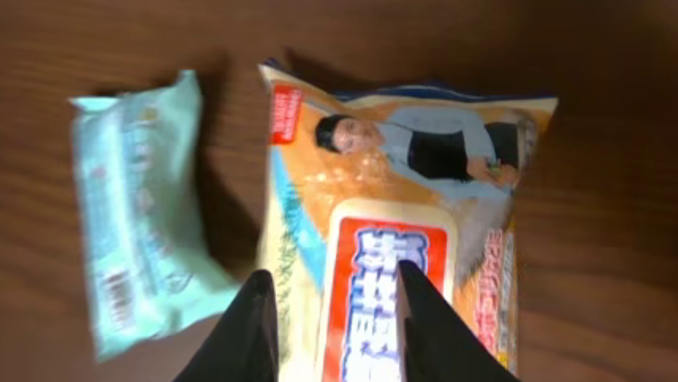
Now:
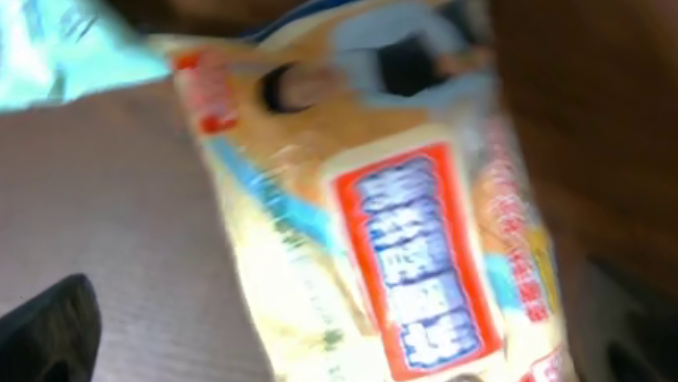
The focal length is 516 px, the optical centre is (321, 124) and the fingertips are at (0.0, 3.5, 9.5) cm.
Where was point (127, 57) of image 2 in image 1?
[219, 297]
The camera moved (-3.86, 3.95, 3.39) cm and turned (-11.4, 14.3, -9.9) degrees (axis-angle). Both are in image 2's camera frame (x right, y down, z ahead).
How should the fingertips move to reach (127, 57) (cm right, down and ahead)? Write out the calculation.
In image 1: (219, 297)
Lens distortion: small
Corrected for the turn = (219, 297) rotated by (11.4, -14.3, 9.9) degrees = (62, 167)
Shift in y = 167 - 57 = 110 px
Pixels from centre = 167 - 124 = 43 px
Depth = (focal length * move down - pixels from centre * move ahead) / shift = (516 * 3.95 - 43 * 3.39) / 110 = (2038.2 - 145.77) / 110 = 1892.43 / 110 = 17.2 cm
Right of the camera = (x - centre x) * depth / focal length = (127 - 321) * 17.2 / 516 = -6.5 cm
Down from the camera = (y - centre y) * depth / focal length = (57 - 124) * 17.2 / 516 = -2.2 cm
Offset = (right, down, depth) - fingertips = (-6.5, -2.2, 17.2) - (0.0, 3.5, 9.5) = (-6.5, -5.7, 7.7) cm
If I closed now, would that point be between the fingertips? no
